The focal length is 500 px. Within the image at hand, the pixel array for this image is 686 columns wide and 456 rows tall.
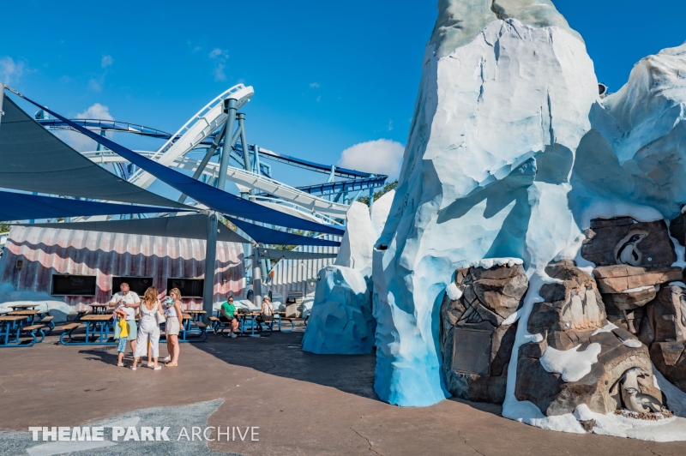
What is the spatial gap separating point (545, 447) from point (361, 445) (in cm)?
137

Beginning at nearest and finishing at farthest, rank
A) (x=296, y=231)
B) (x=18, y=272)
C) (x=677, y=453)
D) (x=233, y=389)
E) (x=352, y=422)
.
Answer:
(x=677, y=453) → (x=352, y=422) → (x=233, y=389) → (x=18, y=272) → (x=296, y=231)

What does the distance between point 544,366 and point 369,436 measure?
1.69 meters

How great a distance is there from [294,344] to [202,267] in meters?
8.73

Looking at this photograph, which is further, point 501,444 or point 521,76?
point 521,76

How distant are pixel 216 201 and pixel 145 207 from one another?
258 cm

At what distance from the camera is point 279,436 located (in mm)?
3943

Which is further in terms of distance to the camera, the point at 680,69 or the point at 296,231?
the point at 296,231

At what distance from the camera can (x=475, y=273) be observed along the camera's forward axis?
17.7ft

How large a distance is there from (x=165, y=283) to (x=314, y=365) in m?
11.3

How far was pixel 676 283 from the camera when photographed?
15.5ft

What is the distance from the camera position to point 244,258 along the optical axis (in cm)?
1942

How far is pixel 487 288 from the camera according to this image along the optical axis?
521 cm

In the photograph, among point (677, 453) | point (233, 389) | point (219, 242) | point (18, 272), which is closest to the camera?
point (677, 453)

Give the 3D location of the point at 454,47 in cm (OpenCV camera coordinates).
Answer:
(136, -221, 611)

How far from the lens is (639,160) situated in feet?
17.0

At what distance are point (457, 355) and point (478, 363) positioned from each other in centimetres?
24

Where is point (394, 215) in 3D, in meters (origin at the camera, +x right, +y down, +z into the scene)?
(0.72, -0.17, 7.01)

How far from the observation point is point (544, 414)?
4.26 metres

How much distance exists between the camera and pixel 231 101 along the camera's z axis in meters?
14.9

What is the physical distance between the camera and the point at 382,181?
28.2 meters

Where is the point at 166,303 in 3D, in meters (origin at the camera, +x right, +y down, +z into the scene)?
(-2.59, 1.10, 7.32)

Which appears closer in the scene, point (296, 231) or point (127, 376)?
point (127, 376)
